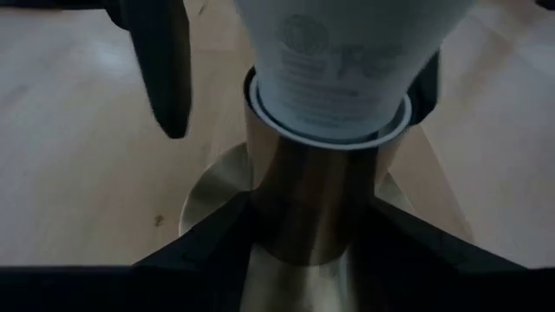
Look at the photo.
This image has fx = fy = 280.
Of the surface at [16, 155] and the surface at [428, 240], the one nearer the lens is the surface at [428, 240].
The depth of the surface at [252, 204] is 94 millimetres.
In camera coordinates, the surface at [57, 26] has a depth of 247 millimetres.
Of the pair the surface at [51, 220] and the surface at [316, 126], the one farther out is the surface at [51, 220].
